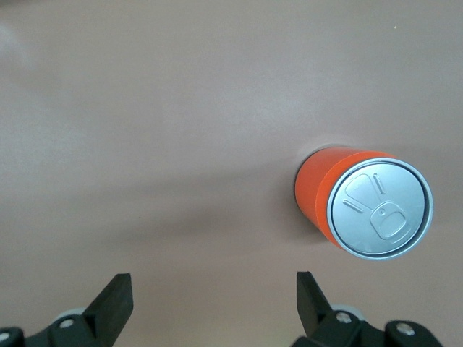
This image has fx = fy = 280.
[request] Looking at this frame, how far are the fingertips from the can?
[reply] 345 mm
